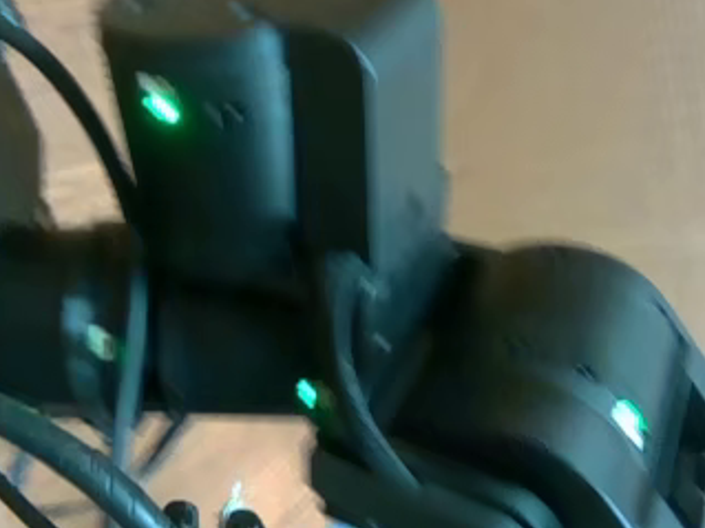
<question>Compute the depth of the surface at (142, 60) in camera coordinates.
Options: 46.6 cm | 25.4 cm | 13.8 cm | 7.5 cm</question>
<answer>13.8 cm</answer>
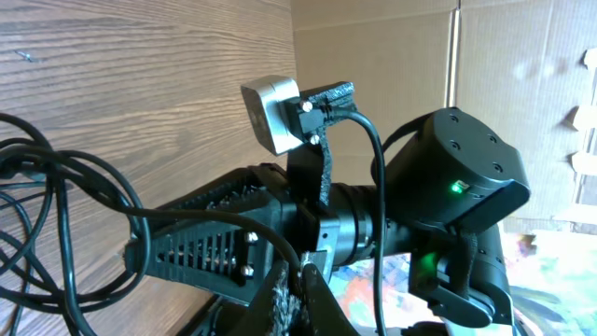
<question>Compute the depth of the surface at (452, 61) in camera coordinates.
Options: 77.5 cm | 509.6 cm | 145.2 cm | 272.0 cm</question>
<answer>77.5 cm</answer>
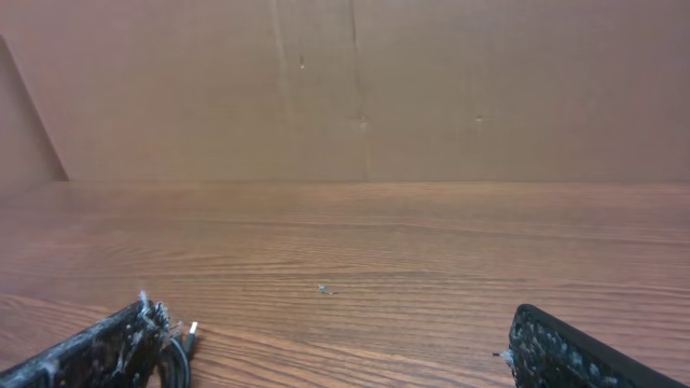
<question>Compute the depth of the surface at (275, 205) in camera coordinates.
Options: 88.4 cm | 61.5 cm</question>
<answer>61.5 cm</answer>
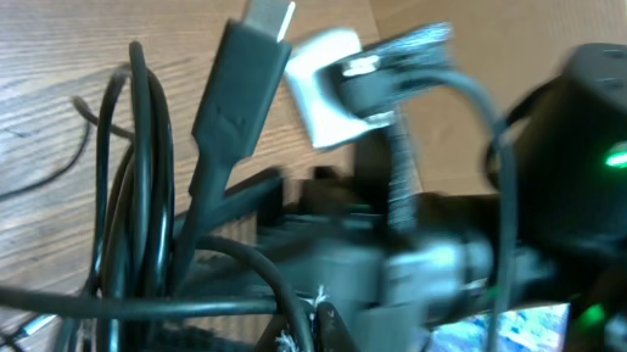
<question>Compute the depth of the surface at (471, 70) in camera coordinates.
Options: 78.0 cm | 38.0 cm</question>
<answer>78.0 cm</answer>
